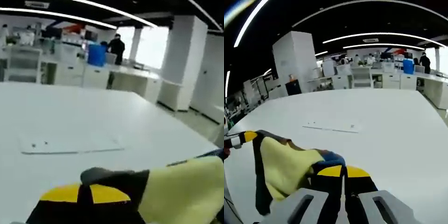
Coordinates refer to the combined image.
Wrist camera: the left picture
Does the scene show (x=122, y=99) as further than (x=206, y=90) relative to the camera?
No

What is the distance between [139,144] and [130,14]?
567.2cm

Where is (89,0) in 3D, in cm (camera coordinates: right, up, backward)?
(-56.5, 348.8, -434.9)

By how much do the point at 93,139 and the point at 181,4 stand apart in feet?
14.576

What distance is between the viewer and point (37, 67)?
76.67 inches

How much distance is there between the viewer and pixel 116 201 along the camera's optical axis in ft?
0.298

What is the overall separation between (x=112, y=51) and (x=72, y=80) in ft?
8.705

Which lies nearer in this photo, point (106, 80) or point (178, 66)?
point (106, 80)

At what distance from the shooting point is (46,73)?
2373 millimetres

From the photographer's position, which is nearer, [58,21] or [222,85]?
[222,85]

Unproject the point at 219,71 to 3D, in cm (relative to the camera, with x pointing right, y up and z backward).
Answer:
(317.3, 116.1, -404.5)

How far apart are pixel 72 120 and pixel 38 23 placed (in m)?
6.473

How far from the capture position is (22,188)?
0.239m

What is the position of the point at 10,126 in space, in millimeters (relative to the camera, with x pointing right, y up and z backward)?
(-277, -42, -398)

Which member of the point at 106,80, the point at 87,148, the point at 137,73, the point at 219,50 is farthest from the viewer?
the point at 219,50

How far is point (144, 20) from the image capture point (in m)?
5.259

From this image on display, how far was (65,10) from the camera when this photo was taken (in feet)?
17.855

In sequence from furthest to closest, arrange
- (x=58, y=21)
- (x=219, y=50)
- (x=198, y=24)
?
(x=58, y=21) > (x=219, y=50) > (x=198, y=24)

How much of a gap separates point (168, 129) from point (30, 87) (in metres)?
0.681

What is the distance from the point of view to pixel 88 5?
17.472 ft

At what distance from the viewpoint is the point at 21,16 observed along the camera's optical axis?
4.957 metres

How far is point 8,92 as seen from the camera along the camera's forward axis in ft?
2.056

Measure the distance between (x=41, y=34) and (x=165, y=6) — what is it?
4.334 meters
